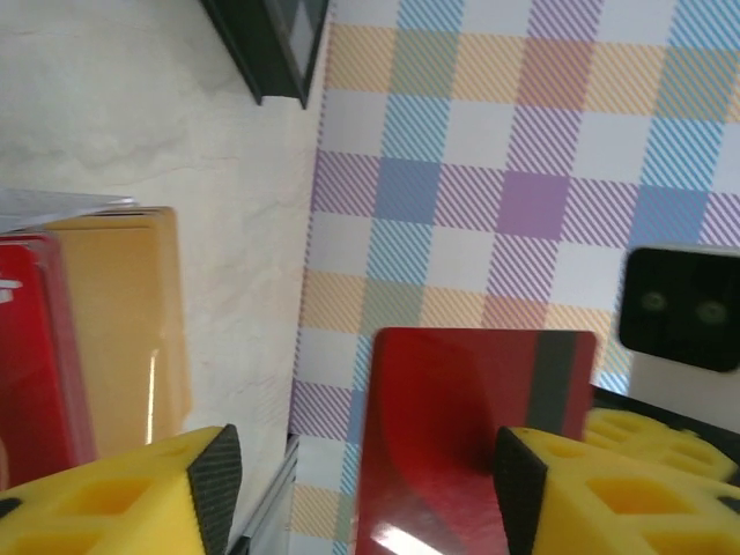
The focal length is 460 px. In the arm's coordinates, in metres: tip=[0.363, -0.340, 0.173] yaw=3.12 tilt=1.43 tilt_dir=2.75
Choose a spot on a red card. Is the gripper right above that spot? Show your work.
Red card: at (445, 386)
Going straight down, the gripper lands at: (367, 450)
Gap right in the image: about 0.010 m
Gap up in the image: about 0.013 m
Image right, in the arm's axes = (cos(yaw), sin(yaw)) = (cos(3.12), sin(3.12)) = (-1.000, 0.022)
Image up, in the arm's axes = (-sin(yaw), cos(yaw)) = (-0.022, -1.000)
Move = gap right * image right + gap up * image up = 0.010 * (-1.000, 0.022) + 0.013 * (-0.022, -1.000) = (-0.010, -0.013) m
Goal = tip + move = (0.363, -0.340) + (-0.010, -0.013) = (0.353, -0.353) m
Distance to move = sqrt((-0.010)^2 + (-0.013)^2) = 0.016 m
Lined up (within 0.02 m)? 0.016 < 0.02, so yes
